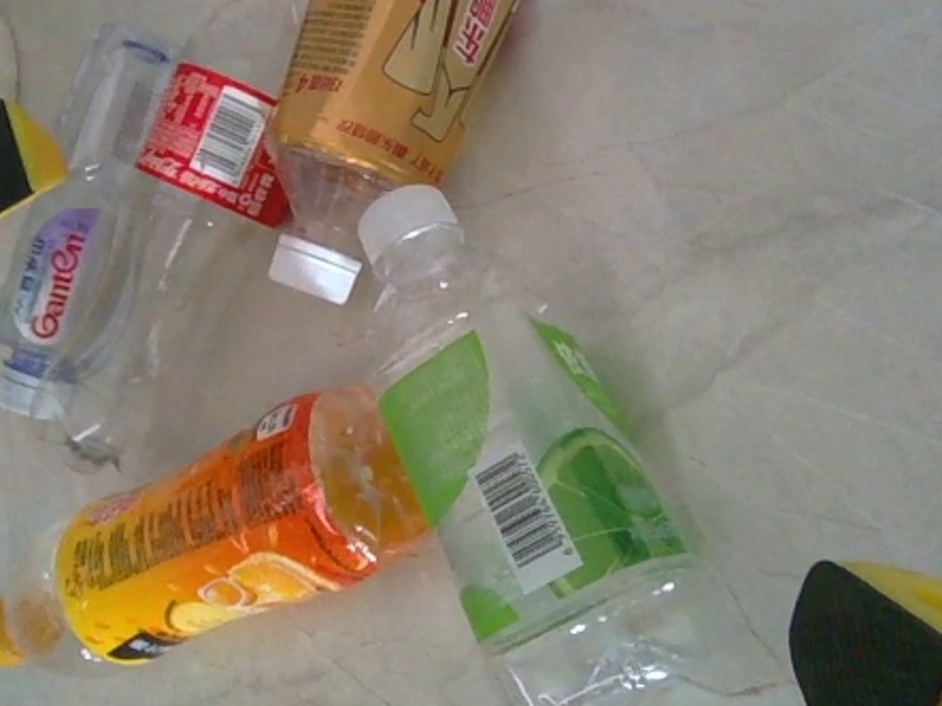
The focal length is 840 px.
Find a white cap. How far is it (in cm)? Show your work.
Position in the image: (407, 209)
Endpoints: (360, 236), (445, 198)
Size in pixels = √((445 − 360)² + (236 − 198)²) = 93 px
Real size ≈ 3.1 cm
Depth = focal length × real size ÷ size in pixels = 840 × 3.1 ÷ 93 = 28.0 cm
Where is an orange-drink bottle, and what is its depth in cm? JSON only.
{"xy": [294, 511], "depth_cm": 24.3}
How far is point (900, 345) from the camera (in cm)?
21.9
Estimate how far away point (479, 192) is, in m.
0.305
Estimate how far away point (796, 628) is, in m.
0.093
